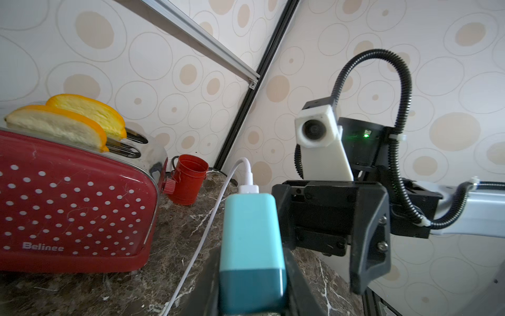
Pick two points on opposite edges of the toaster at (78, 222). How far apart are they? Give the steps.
Real size ~ 18.7 cm
Opposite edges: (78, 148), (78, 272)
Size in pixels = 272 - 148 = 124 px
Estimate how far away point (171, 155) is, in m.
0.67
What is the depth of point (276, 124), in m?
0.76
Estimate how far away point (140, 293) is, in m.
0.30
